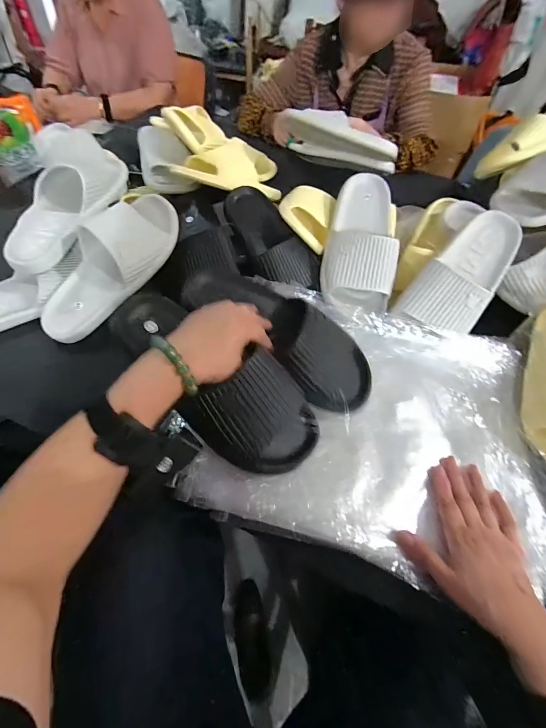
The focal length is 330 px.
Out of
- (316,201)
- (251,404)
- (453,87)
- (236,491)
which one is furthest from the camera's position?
(453,87)

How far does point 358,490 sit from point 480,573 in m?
0.133

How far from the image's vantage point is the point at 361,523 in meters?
0.393

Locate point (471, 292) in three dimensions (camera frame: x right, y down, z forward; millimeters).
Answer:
(276, -102, 473)

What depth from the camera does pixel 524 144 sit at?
0.569m

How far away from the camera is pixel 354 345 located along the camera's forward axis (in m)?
0.436

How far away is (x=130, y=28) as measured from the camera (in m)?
1.002

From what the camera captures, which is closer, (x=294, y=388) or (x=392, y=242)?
(x=294, y=388)

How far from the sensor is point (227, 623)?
0.933 m

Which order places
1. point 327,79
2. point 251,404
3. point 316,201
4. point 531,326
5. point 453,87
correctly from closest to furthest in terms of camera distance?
1. point 251,404
2. point 531,326
3. point 316,201
4. point 327,79
5. point 453,87

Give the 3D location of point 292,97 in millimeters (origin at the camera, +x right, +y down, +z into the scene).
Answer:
(55, -804, 961)

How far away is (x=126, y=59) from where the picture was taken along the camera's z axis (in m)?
1.053

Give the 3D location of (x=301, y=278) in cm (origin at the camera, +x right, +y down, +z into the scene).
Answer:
(4.5, -14.1, 53.9)

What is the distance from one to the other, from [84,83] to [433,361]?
1.573 metres

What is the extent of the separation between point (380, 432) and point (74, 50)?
1604 millimetres

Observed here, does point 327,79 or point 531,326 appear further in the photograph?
point 327,79

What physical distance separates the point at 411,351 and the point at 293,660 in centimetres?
93.4

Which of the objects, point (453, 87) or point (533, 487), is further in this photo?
point (453, 87)

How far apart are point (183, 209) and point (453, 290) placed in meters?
0.492

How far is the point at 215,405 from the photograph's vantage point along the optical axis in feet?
1.096

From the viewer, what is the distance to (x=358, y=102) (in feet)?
2.991

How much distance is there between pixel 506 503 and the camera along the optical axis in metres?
0.422

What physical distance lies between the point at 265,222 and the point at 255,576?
0.954 meters
